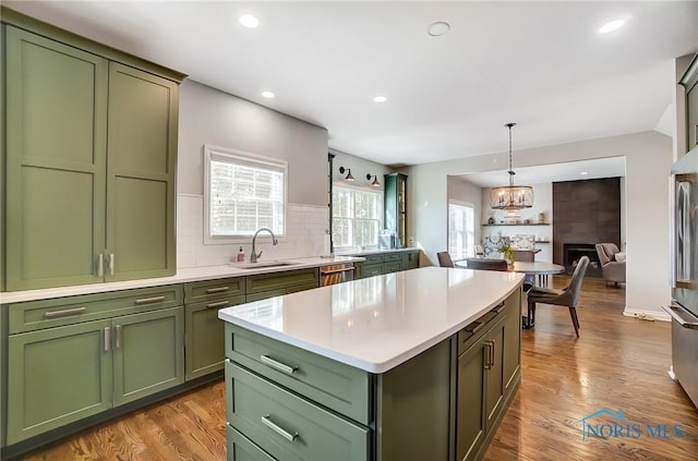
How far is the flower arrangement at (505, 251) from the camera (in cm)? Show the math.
Edges: (502, 243), (513, 263)
Physical span ≈ 33.5 cm
Span in pixels = √((513 - 502)² + (263 - 243)²) = 23 px
Focal length ≈ 310 px
Depth = focal length · physical span / span in pixels = 310 · 33.5 / 23 = 451.5 cm
